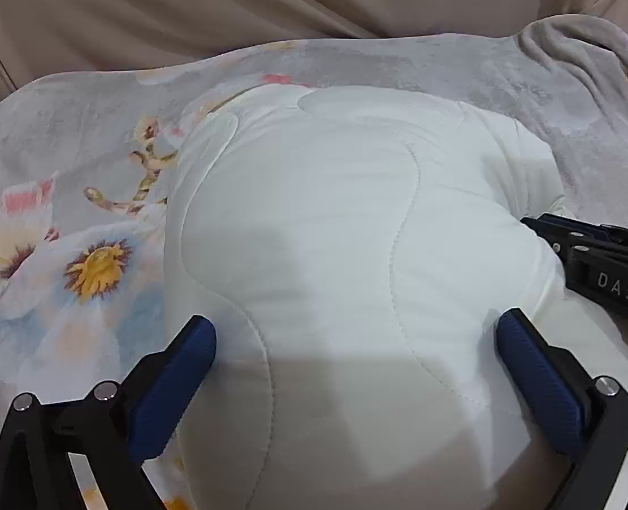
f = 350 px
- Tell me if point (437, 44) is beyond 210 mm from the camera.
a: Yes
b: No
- a
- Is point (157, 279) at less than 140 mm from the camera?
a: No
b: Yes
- a
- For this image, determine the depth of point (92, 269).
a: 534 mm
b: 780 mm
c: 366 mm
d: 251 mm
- d
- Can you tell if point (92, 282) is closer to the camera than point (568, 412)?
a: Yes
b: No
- b
